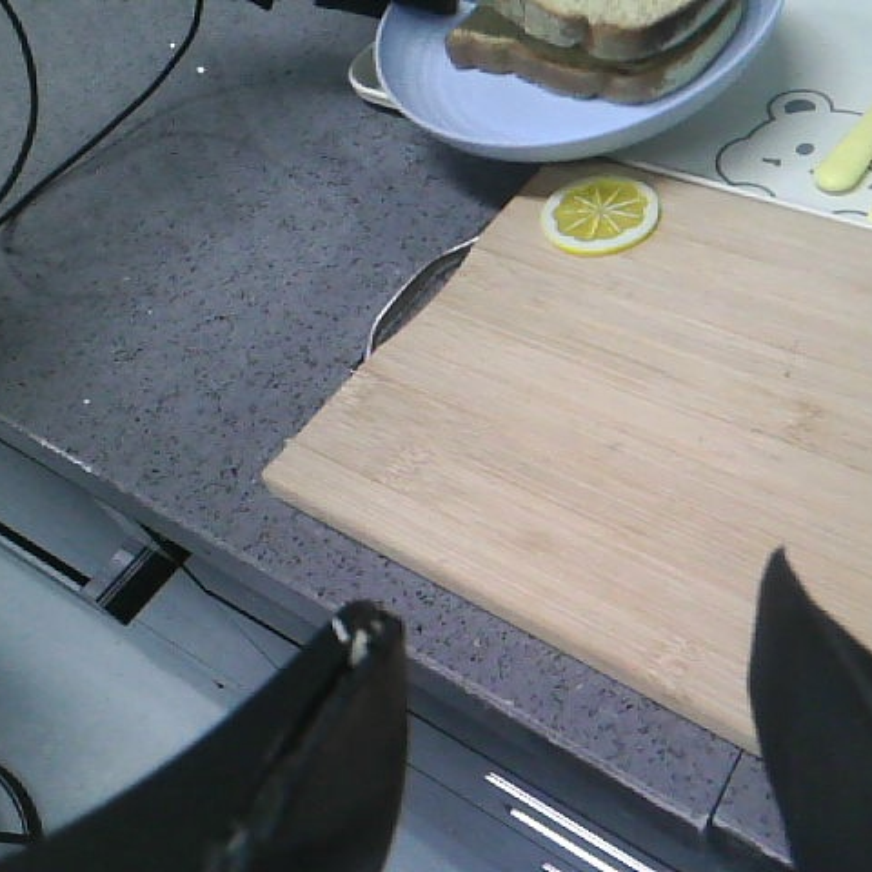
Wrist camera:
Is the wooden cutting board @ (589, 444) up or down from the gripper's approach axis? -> Down.
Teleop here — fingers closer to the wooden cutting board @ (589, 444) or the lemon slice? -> The wooden cutting board.
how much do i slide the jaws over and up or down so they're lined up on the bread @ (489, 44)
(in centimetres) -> 4.2 cm to the left / 8.8 cm up.
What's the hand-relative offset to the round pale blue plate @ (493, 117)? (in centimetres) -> 4.0 cm to the left / 5.1 cm up / 42.9 cm forward.
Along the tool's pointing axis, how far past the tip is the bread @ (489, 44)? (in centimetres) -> 43.7 cm.
